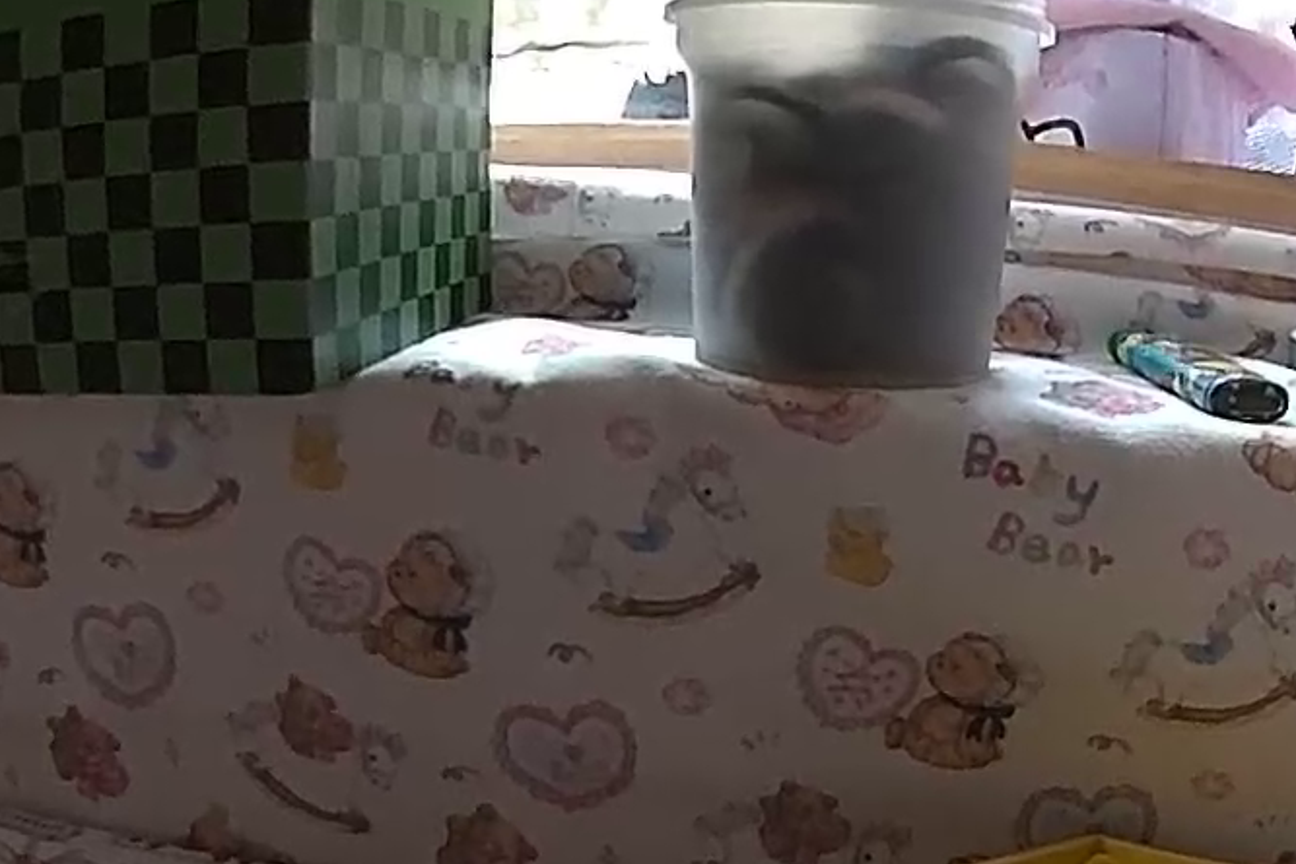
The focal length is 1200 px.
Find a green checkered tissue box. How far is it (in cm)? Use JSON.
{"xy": [148, 121], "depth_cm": 23.2}
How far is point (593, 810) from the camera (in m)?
0.30
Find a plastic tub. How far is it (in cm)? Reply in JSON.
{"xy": [859, 76], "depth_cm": 25.4}
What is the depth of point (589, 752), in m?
0.30
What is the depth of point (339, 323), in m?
0.26
